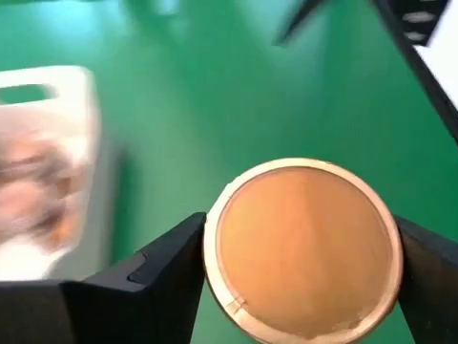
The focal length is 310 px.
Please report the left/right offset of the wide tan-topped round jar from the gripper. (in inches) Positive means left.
-0.1
